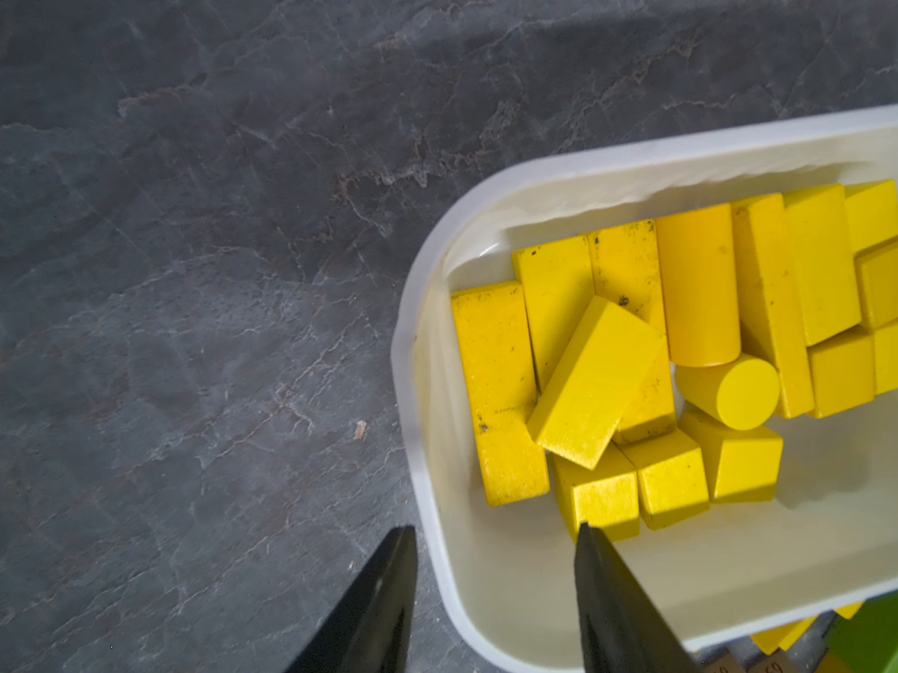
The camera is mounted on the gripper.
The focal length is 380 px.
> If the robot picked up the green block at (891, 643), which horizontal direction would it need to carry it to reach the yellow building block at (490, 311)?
Left.
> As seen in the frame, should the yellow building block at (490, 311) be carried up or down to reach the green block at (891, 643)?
Down.
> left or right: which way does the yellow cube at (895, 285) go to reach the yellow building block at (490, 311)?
Left.
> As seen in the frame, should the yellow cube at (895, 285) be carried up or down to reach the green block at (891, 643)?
Down.
